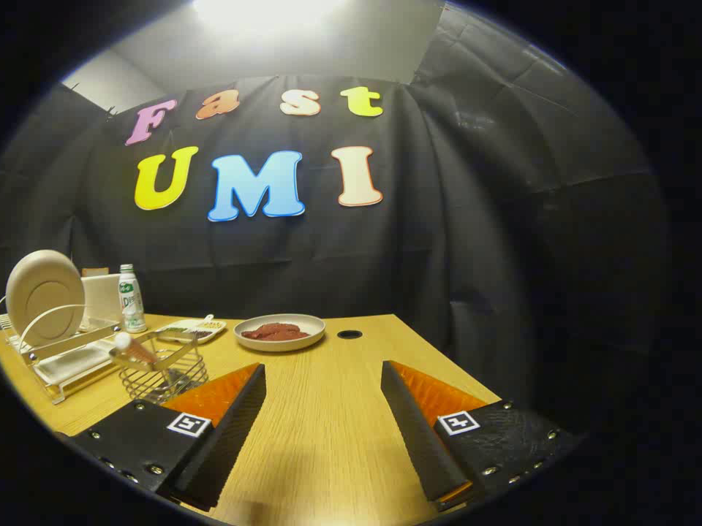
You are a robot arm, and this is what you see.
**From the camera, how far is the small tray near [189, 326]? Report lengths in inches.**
About 18.4 inches

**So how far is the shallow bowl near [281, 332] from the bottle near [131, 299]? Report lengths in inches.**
About 16.0 inches

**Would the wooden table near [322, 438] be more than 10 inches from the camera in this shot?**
No

